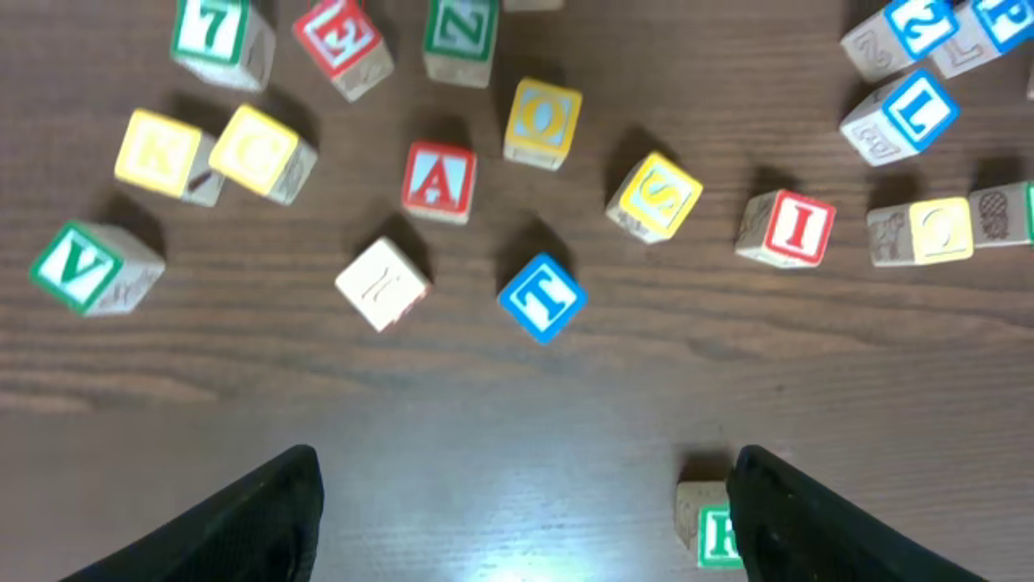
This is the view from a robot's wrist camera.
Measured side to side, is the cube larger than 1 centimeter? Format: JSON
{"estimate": true}

